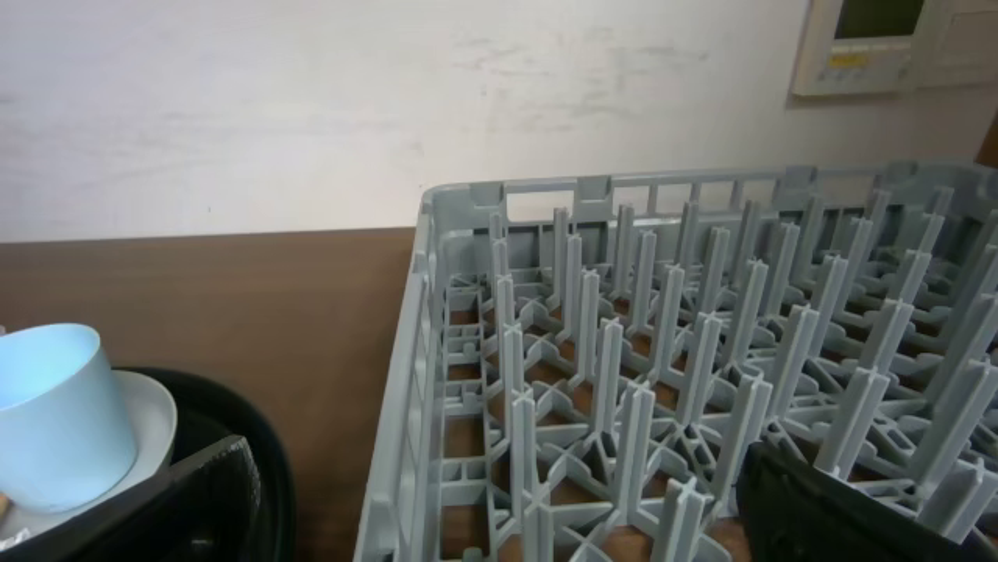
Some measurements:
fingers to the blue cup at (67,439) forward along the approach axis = 12 cm
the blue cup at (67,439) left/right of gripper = left
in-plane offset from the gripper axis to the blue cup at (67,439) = 22 cm left, 11 cm down
